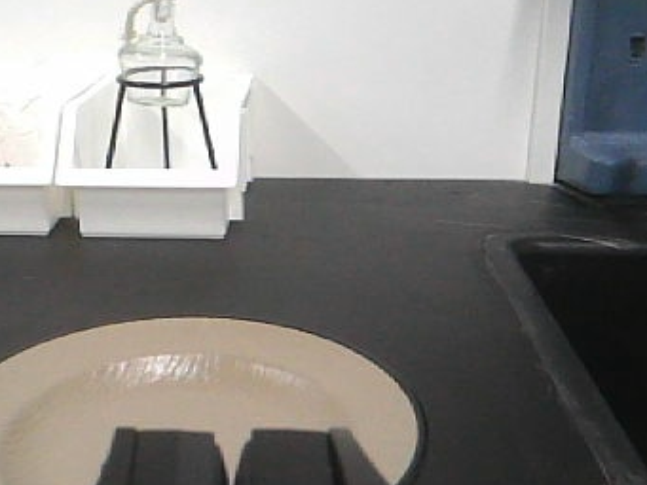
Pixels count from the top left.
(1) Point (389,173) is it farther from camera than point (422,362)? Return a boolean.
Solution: True
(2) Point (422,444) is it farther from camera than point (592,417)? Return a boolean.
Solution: False
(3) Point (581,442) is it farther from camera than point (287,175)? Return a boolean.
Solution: False
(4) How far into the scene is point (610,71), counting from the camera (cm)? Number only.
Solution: 94.4
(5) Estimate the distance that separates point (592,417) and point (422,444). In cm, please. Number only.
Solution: 15.8
